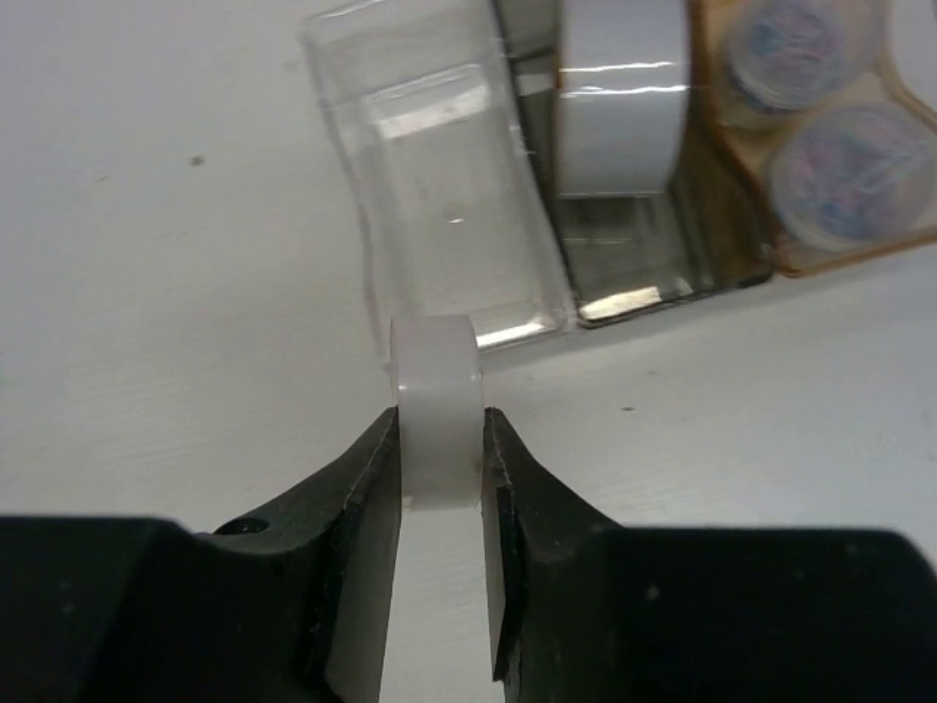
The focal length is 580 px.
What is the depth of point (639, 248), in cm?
29.0
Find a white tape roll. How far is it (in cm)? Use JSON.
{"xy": [434, 350], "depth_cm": 14.9}
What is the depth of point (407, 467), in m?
0.14
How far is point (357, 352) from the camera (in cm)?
30.2
